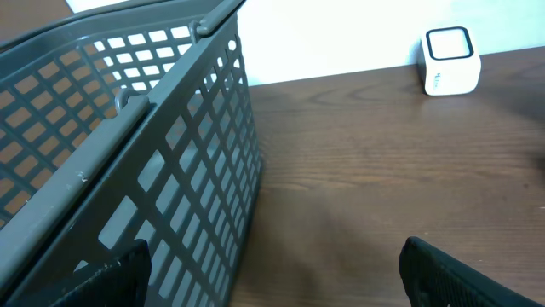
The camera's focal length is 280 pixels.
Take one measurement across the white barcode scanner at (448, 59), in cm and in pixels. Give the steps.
Actual size: about 12.9 cm
Edges: (445, 28), (452, 94)
Apparent size = sqrt((452 - 445)^2 + (94 - 28)^2) = 66 px
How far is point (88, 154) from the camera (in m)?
0.112
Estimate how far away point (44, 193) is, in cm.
10.2
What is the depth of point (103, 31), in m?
0.388
